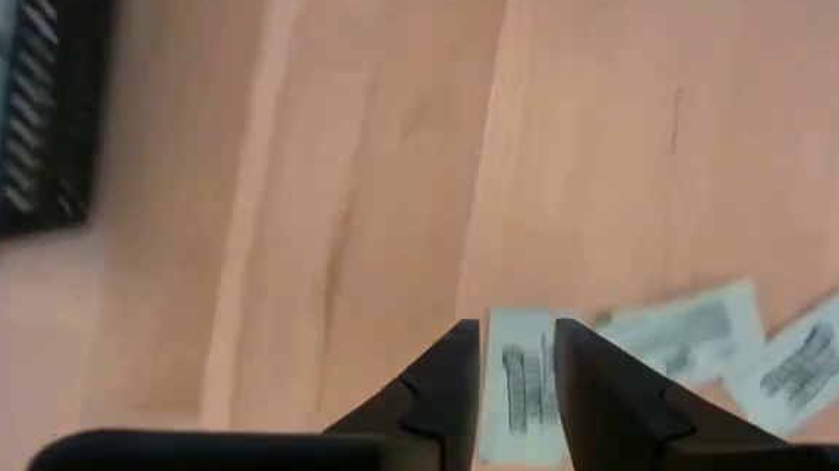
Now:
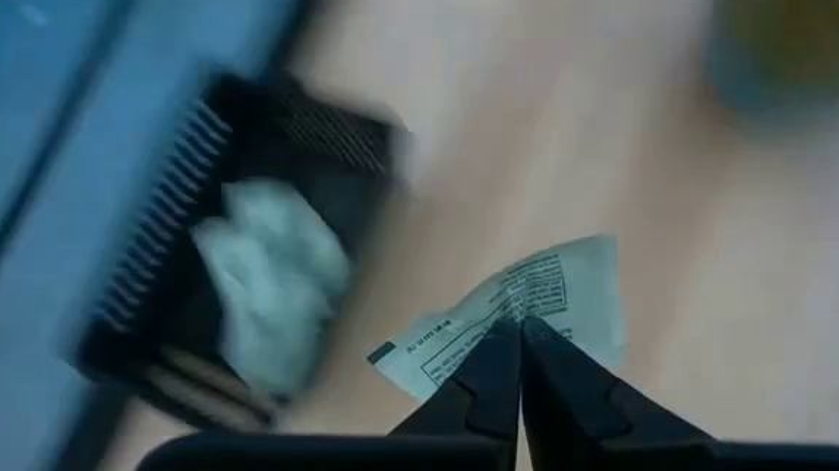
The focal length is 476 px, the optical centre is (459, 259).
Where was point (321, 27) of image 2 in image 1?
out of view
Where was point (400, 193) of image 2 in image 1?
out of view
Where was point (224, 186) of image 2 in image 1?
out of view
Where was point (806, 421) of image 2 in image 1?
[669, 94]
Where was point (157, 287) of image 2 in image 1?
out of view
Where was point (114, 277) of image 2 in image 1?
out of view
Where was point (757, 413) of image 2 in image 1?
[618, 98]
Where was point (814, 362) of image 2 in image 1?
[669, 26]
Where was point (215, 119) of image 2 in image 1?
out of view
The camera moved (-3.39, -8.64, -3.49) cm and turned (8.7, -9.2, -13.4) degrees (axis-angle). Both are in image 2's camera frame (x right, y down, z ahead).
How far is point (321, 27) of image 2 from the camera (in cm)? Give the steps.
In image 1: out of view, so can't triangulate
Depth ≈ 28.2 cm
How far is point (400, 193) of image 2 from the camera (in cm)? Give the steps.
In image 1: out of view, so can't triangulate
Depth ≈ 25.7 cm
